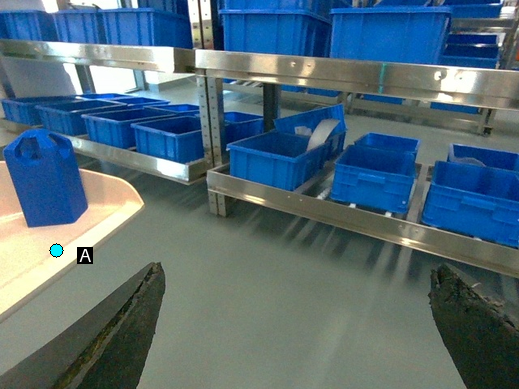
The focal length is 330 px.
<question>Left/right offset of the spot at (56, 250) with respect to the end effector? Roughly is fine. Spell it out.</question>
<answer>Left: nineteen centimetres</answer>
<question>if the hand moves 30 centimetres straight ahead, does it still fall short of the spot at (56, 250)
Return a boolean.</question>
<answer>False</answer>
